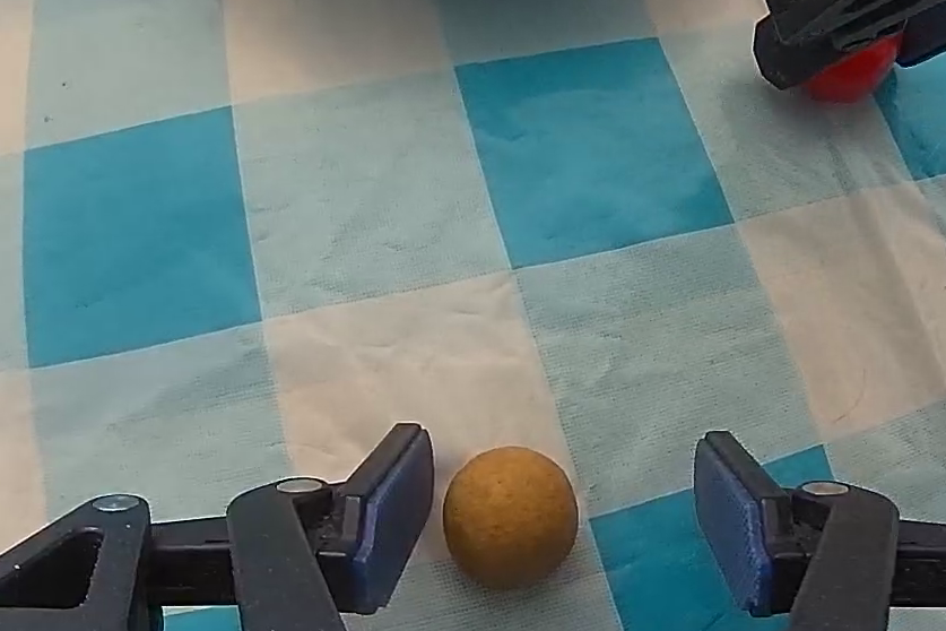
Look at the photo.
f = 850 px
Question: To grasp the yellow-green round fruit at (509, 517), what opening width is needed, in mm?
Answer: 26mm

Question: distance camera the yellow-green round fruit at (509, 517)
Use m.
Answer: 0.149m

